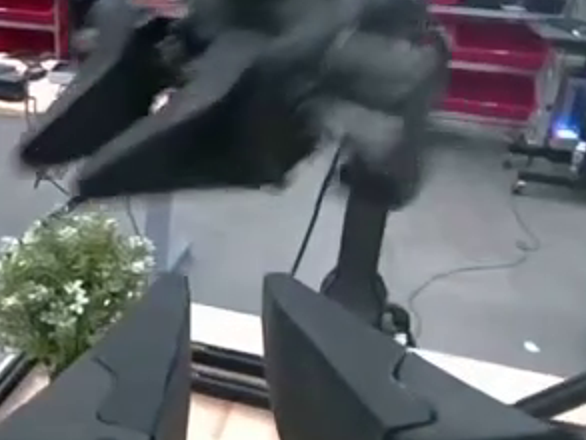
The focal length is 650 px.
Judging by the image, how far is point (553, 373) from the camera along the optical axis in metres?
2.467

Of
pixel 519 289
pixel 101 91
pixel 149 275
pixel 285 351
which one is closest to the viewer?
pixel 285 351

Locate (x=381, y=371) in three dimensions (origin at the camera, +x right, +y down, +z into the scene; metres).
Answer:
(0.009, 0.016, 0.075)

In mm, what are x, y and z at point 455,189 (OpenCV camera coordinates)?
(919, -188, 4043)

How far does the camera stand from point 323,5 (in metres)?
0.251

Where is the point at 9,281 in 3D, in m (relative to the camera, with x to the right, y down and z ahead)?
(-0.292, 0.064, 0.629)

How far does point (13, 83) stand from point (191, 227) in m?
1.257

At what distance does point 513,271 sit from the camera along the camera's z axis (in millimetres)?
3141

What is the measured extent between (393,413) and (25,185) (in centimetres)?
365.0

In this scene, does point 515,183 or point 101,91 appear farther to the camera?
point 515,183

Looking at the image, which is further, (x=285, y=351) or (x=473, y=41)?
(x=473, y=41)

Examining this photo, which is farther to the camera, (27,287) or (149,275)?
(149,275)

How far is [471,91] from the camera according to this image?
15.522 feet

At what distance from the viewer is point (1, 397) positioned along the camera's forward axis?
2.319 feet

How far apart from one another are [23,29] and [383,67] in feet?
18.208

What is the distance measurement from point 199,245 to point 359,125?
2.804 m

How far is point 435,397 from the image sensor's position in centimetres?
7.0

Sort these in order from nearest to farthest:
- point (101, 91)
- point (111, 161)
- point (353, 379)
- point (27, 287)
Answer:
point (353, 379)
point (111, 161)
point (101, 91)
point (27, 287)

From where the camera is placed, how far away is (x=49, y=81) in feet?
7.388

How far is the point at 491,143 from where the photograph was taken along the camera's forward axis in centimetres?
486.1

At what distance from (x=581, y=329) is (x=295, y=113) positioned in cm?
278.2

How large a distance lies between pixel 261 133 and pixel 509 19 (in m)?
4.580

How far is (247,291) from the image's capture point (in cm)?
268.1
